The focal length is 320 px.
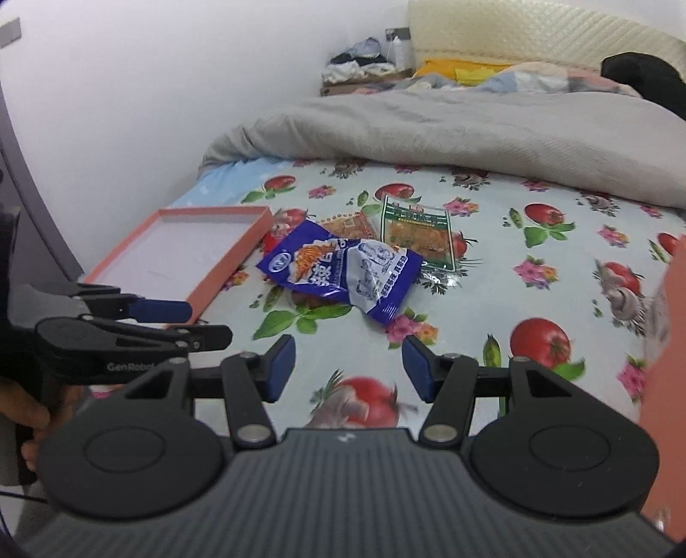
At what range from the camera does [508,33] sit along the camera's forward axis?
1.261m

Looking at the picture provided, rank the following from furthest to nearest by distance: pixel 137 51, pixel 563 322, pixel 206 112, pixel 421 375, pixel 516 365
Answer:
1. pixel 206 112
2. pixel 137 51
3. pixel 563 322
4. pixel 421 375
5. pixel 516 365

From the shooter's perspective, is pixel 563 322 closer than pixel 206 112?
Yes

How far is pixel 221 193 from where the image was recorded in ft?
2.201

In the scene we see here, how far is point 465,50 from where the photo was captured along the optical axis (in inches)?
57.31

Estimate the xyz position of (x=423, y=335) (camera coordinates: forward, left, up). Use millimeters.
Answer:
(308, -75, -71)

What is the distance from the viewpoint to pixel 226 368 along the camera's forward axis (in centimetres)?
8.4

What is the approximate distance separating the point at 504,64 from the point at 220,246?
5.827 ft

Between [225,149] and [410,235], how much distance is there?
2.121 feet

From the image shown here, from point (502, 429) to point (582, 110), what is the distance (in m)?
0.851

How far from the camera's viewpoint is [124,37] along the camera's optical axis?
700mm

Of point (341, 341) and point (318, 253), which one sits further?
point (318, 253)

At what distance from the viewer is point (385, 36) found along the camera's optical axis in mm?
1720

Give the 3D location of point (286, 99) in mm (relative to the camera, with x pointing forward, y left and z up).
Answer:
(1522, 337, 881)

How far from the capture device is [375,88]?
1.161 m

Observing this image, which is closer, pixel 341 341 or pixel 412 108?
pixel 341 341

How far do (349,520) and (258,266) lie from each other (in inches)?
13.14

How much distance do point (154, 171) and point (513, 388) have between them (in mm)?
1301

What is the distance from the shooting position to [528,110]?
59.7cm

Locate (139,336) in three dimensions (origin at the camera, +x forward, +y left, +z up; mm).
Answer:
(149, 119, -41)

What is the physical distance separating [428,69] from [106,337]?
1799 millimetres

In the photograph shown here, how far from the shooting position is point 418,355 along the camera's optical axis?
4.26 inches

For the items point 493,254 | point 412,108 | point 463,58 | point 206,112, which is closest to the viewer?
point 493,254
